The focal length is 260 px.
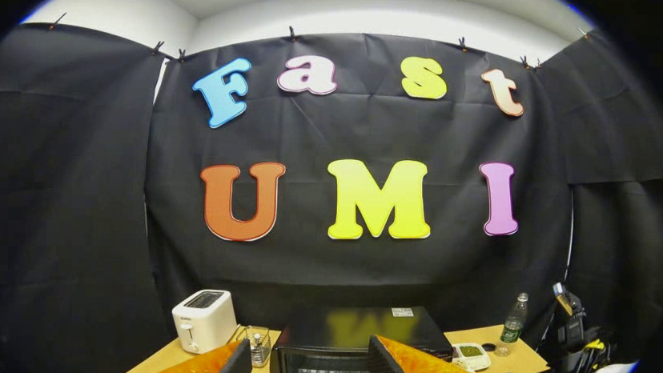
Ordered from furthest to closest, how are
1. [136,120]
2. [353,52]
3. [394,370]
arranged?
[353,52]
[136,120]
[394,370]

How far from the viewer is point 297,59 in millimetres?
892

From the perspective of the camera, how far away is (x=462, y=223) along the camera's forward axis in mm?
747

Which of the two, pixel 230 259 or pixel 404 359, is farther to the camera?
pixel 230 259

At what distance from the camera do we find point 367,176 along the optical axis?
0.794m

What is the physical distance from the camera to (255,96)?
0.869 metres

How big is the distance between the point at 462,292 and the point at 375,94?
825 mm

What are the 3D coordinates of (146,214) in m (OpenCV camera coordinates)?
(-0.668, 0.085, 0.746)

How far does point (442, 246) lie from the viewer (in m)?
0.736

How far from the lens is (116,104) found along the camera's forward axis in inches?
24.57

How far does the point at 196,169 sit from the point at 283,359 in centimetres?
75.5

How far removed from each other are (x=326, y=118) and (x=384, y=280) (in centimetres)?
62.6

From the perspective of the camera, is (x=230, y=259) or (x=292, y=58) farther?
(x=292, y=58)

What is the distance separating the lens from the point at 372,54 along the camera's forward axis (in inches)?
35.02

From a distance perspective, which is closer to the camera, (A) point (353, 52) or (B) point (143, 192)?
(B) point (143, 192)

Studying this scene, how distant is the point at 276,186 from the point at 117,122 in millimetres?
648

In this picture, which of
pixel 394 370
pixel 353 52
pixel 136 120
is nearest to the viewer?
pixel 394 370

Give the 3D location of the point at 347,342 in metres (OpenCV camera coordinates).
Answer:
(0.032, 0.290, 0.350)

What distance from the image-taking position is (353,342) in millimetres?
350

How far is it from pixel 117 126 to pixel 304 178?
2.320 feet

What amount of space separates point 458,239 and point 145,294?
109.5 centimetres

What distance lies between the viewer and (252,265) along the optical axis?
735mm

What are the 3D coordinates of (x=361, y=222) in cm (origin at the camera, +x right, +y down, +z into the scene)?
(9.2, 12.1, 76.5)
